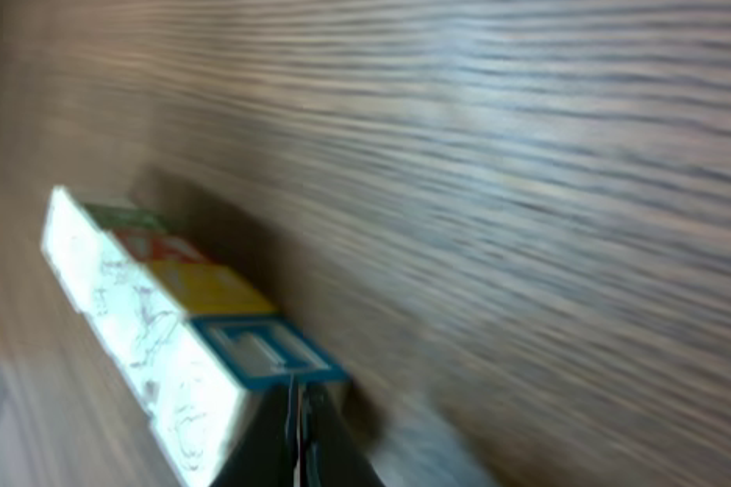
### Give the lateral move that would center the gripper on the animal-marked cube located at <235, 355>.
Compared with the fingertips, the animal-marked cube located at <235, 355> sits off to the side by 14 mm left.

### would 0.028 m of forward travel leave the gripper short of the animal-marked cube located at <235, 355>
Nope

